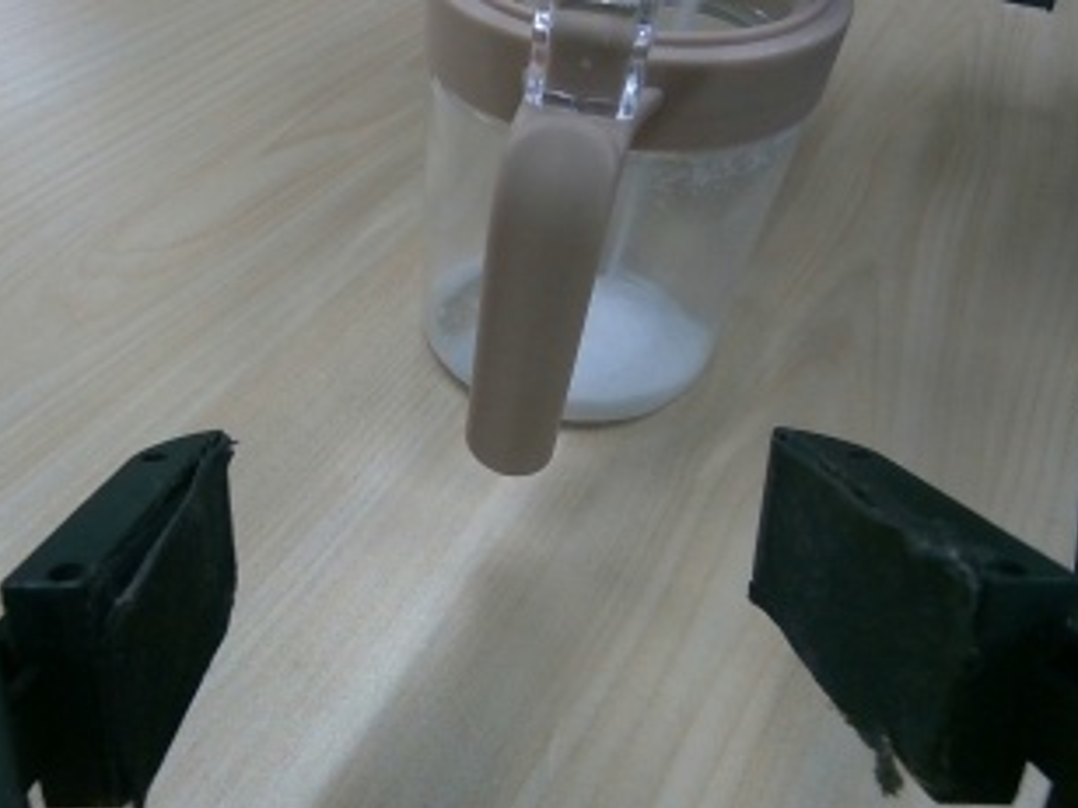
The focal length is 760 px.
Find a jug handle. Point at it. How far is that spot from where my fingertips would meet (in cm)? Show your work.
Where the fingertips would meet: pixel (502, 470), depth: about 11.4 cm
Jug handle: pixel (568, 148), depth: about 11.1 cm
Ahead = object depth - fingertip depth = 11.1 - 11.4 = -0.3 cm
Right of the fingertips: about 1.0 cm
Down from the fingertips: about -4.7 cm
Straight-line distance = sqrt(ahead^2 + right^2 + down^2) = sqrt((-0.3)^2 + 1.0^2 + (-4.7)^2) = 4.8 cm
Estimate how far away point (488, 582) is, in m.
0.164
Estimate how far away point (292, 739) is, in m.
0.141
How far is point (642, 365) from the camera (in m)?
0.178
